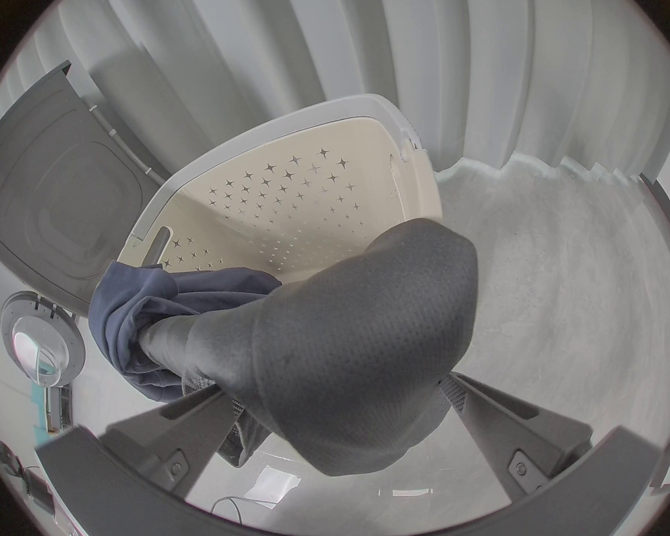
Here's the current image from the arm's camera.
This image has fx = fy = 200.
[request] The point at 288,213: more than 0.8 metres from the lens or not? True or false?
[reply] False
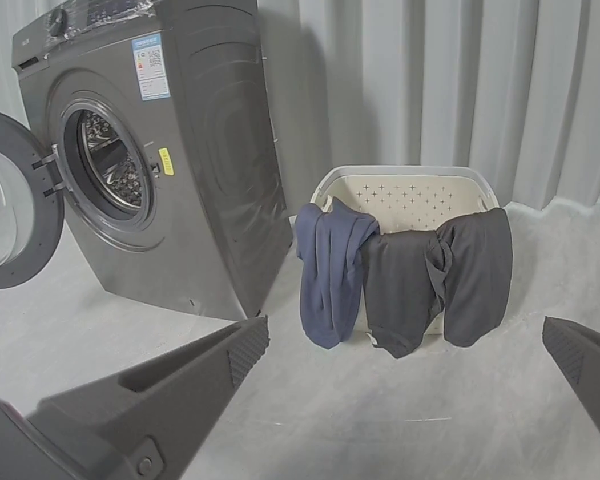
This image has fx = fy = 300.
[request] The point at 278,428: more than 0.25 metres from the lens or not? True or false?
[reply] True
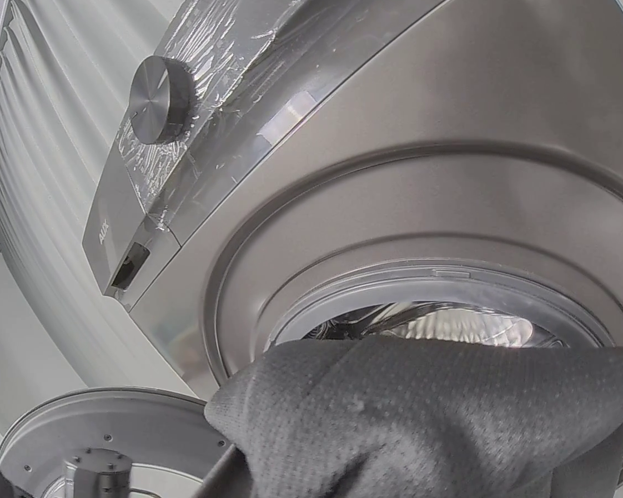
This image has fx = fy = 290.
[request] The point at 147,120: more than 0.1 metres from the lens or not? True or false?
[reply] True
